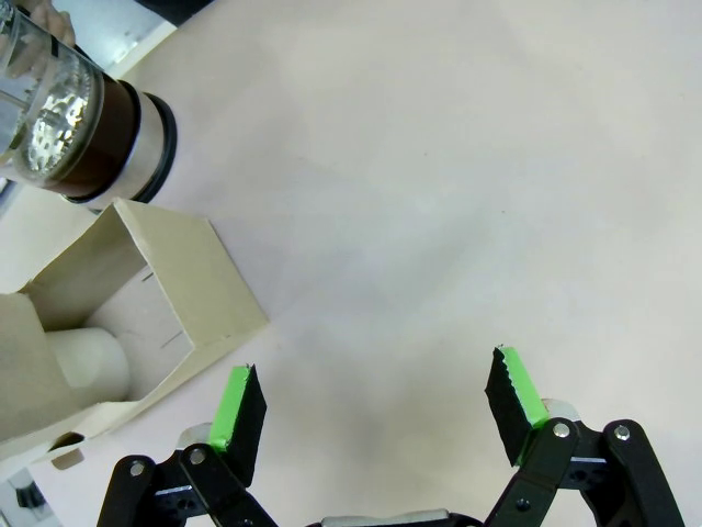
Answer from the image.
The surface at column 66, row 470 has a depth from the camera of 26.9 cm.
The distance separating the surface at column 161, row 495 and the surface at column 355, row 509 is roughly 19.0 cm.
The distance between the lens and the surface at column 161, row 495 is 8.1 cm.
